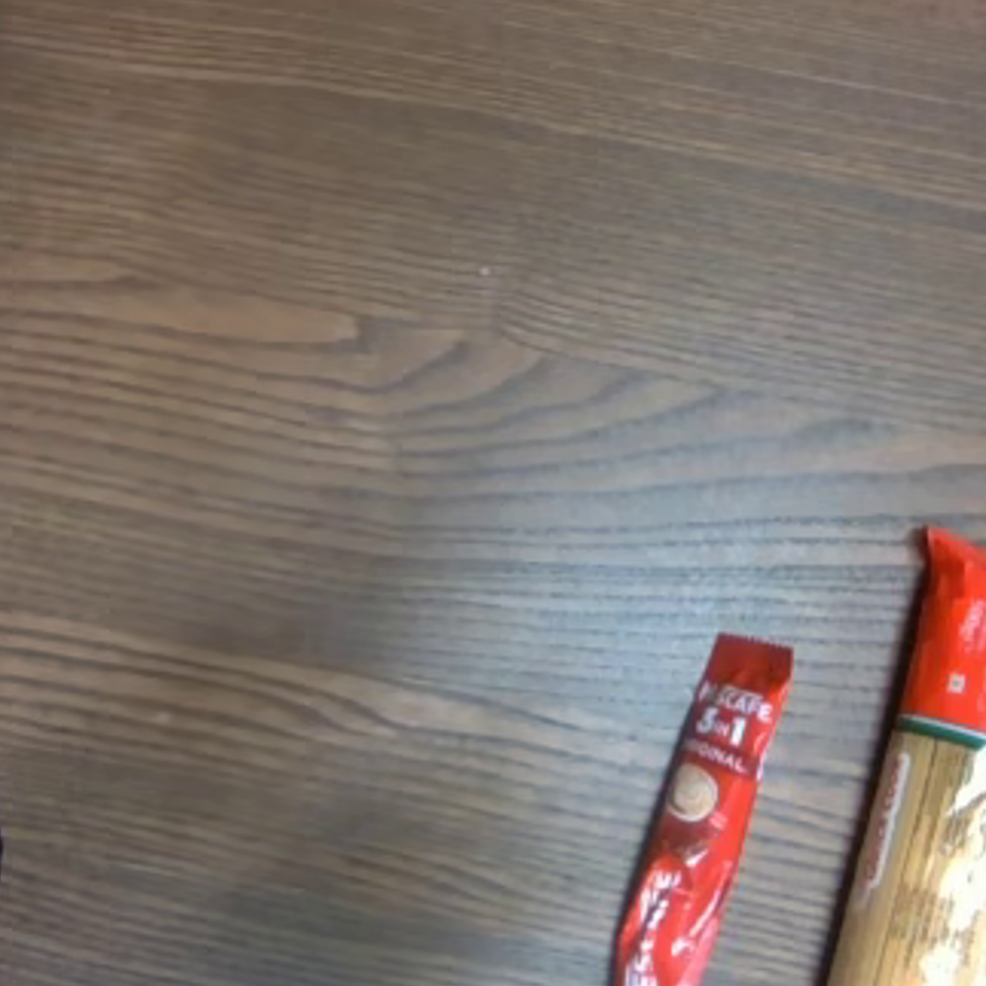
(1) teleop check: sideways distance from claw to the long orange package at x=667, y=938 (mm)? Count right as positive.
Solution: +50
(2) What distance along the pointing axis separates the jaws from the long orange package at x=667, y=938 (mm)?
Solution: 139
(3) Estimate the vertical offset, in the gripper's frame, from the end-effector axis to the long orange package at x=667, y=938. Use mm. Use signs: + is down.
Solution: +194
